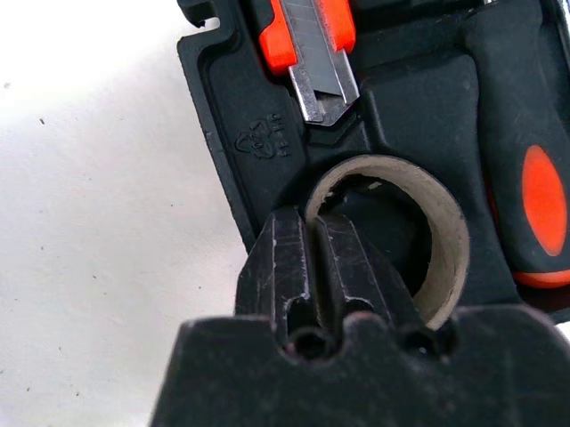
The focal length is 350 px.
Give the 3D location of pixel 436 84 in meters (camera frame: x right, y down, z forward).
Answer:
(0.047, -0.038, 0.105)

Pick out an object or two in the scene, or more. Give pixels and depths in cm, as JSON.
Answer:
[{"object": "tape roll", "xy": [391, 231], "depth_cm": 11.6}]

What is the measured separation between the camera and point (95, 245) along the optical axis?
0.382 ft

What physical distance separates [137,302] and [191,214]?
0.035 metres

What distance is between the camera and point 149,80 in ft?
0.373

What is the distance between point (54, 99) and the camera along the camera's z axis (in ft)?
0.379

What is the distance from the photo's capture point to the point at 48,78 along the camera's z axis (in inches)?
4.54

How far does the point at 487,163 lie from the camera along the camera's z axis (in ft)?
0.347

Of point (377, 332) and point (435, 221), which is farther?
point (435, 221)

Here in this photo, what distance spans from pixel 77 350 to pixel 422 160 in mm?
127

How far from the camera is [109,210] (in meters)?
0.116

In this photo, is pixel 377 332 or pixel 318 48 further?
pixel 318 48

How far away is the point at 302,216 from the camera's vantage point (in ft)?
0.362

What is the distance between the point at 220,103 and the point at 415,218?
2.87 inches

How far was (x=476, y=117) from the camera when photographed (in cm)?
10.6

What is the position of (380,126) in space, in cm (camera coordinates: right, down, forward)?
(3.0, -2.6, 10.5)

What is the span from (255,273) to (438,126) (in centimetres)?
7.2
